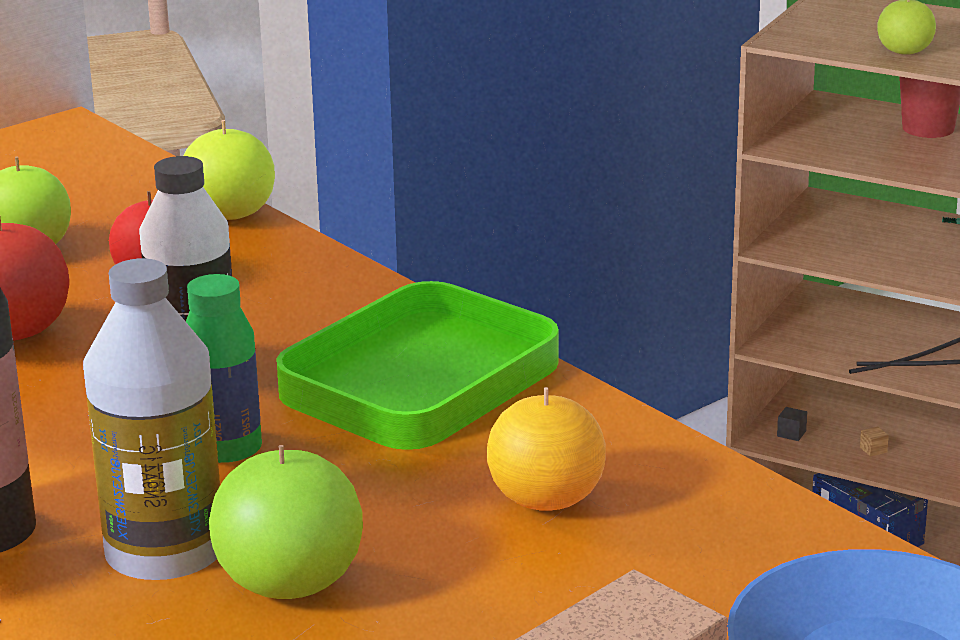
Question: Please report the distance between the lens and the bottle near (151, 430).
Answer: I'd say 114cm.

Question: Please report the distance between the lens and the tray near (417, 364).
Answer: I'd say 139cm.

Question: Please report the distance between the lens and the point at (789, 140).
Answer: I'd say 261cm.

